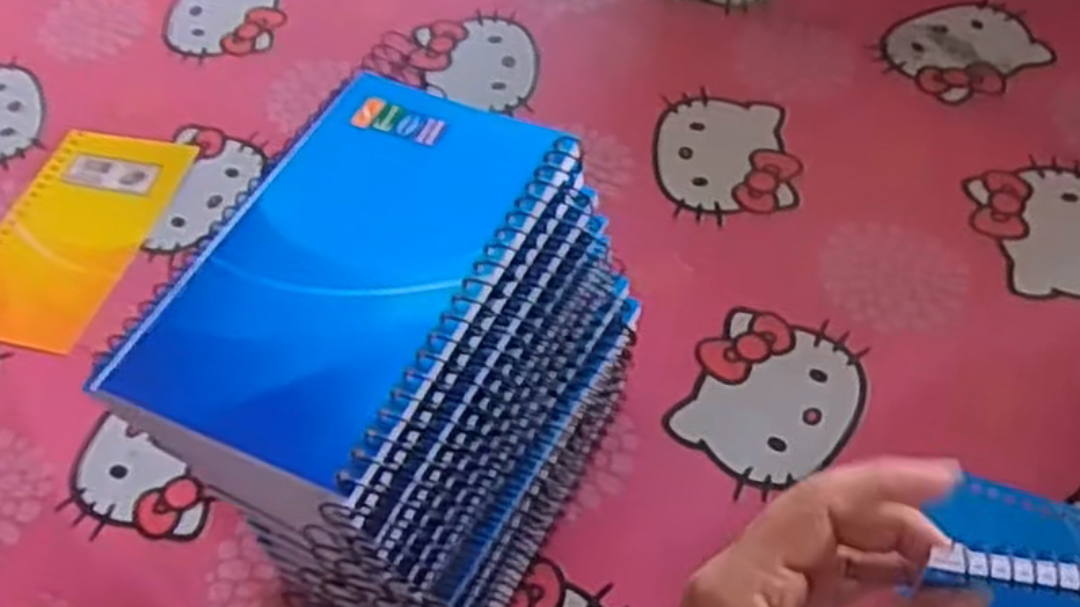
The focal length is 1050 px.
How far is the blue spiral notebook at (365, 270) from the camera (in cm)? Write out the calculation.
Endpoints: (480, 108), (203, 481)
True span ~ 13.5 cm
Span in pixels = sqrt((480 - 203)**2 + (481 - 108)**2) = 465 px
Distance = focal length * true span / span in pixels = 1050 * 13.5 / 465 = 30.5 cm
